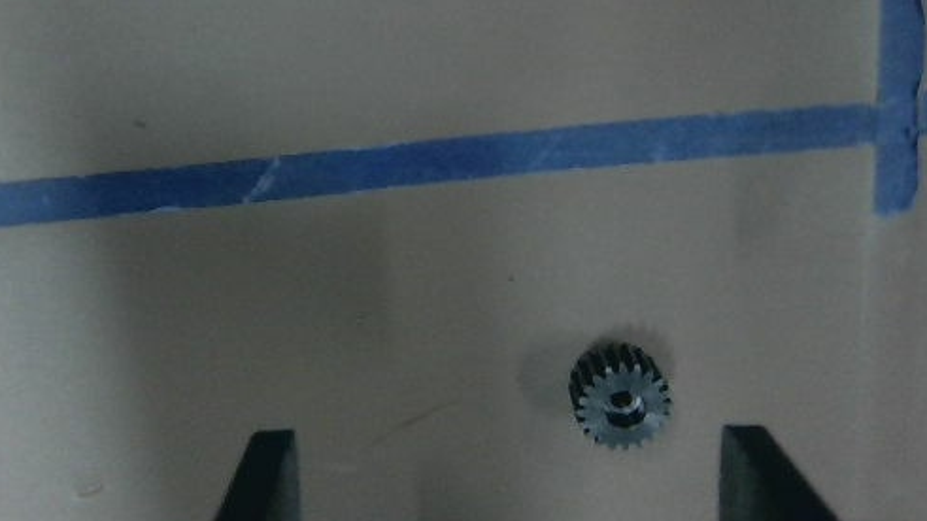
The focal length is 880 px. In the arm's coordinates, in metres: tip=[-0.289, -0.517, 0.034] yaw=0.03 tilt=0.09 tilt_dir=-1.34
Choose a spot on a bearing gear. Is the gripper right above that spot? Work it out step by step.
Bearing gear: pixel (618, 397)
Spot straight below the gripper: (488, 358)
Gap right in the image ≈ 0.030 m
Gap up in the image ≈ -0.009 m
Image right, in the arm's axes = (cos(yaw), sin(yaw)) = (cos(0.03), sin(0.03)) = (1.000, 0.030)
Image up, in the arm's axes = (-sin(yaw), cos(yaw)) = (-0.030, 1.000)
Move = gap right · image right + gap up · image up = 0.030 · (1.000, 0.030) + (-0.009) · (-0.030, 1.000) = (0.030, -0.008) m
New position = tip + move = (-0.289, -0.517) + (0.030, -0.008) = (-0.259, -0.525) m
Length of the move = √(0.030² + (-0.008)²) = 0.031 m
Lined up (within 0.02 m)? 0.031 ≥ 0.02, so no
